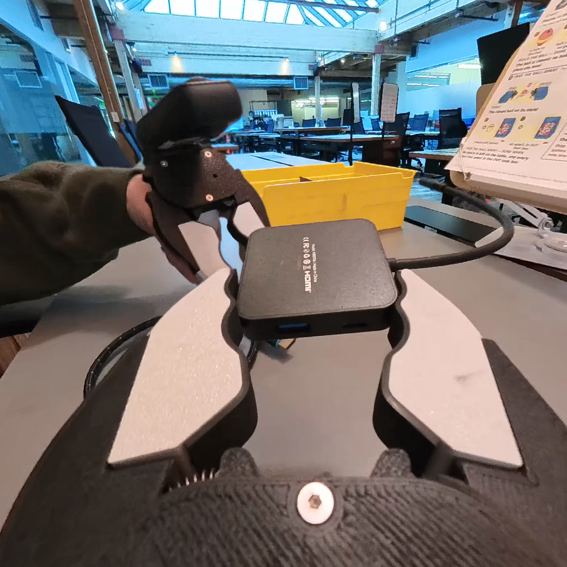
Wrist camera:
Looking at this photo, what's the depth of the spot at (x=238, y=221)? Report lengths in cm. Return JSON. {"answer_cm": 28.5}
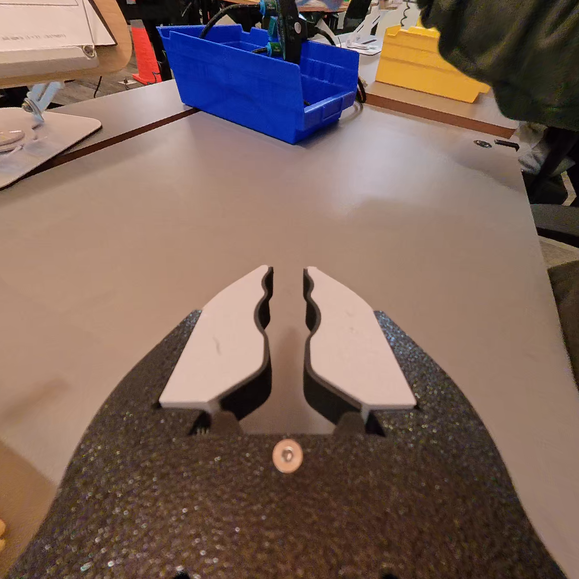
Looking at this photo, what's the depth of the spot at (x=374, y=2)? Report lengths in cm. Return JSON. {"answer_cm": 360.8}
